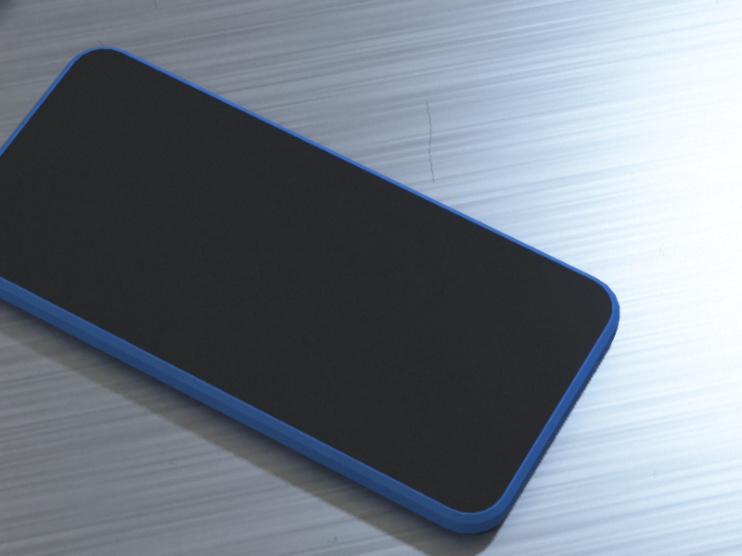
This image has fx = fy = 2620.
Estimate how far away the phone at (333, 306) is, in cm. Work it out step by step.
Real size ≈ 15.3 cm
Opposite edges: (8, 138), (561, 424)
Apparent size = sqrt((561 - 8)^2 + (424 - 138)^2) = 623 px
Depth = focal length * real size / apparent size = 2620 * 15.3 / 623 = 64.3 cm
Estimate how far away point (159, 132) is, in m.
0.64
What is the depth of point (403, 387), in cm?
60.6
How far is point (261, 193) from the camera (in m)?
0.63
